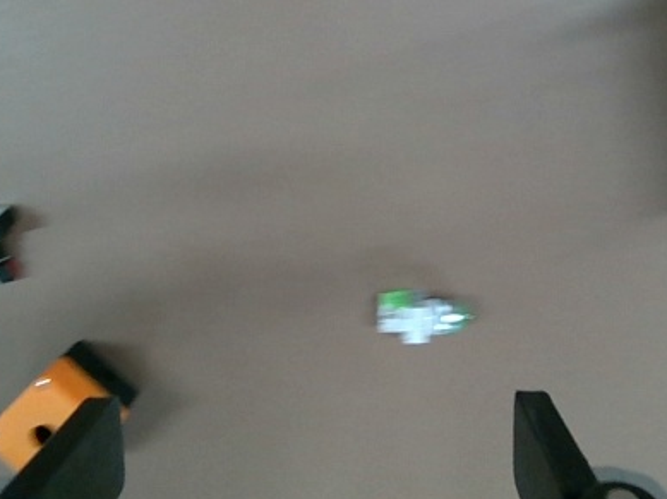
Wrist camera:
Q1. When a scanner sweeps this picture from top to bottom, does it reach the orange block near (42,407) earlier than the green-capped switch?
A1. no

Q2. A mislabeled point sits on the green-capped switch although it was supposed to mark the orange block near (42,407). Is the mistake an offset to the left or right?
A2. right

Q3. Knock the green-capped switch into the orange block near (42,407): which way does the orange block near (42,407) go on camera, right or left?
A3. left

